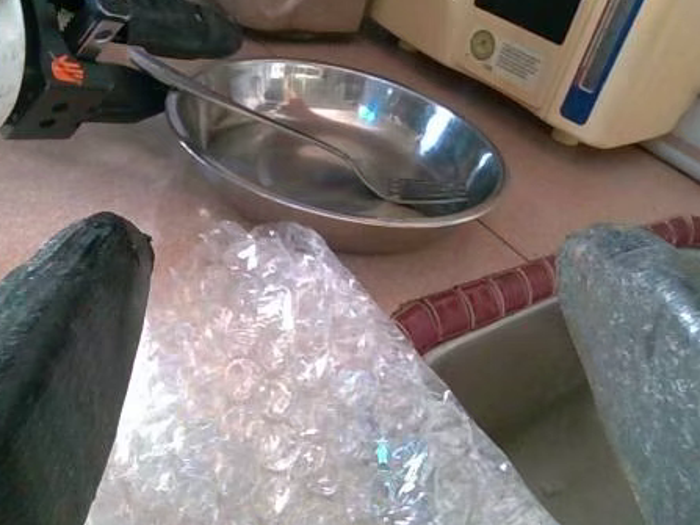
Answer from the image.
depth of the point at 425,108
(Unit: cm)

33.3 centimeters

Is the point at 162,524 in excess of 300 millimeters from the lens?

no

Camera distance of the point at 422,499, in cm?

14.1 centimeters

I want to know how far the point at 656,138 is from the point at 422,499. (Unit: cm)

39.4 centimeters

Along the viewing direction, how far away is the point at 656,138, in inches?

17.6 inches

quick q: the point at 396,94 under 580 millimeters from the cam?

yes

